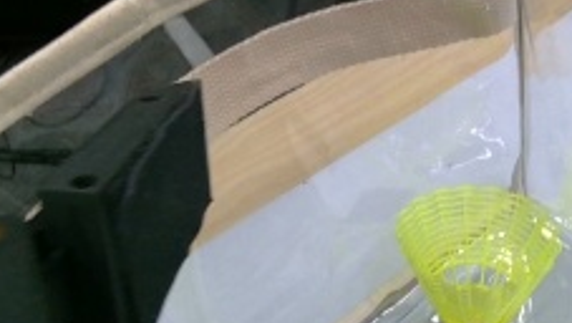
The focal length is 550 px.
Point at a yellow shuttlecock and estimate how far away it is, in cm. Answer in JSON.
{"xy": [477, 233], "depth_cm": 23.6}
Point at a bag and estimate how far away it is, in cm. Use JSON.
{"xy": [406, 82], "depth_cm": 39.1}
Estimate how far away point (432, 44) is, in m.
0.191
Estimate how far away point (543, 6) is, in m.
0.450
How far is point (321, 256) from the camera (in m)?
0.300
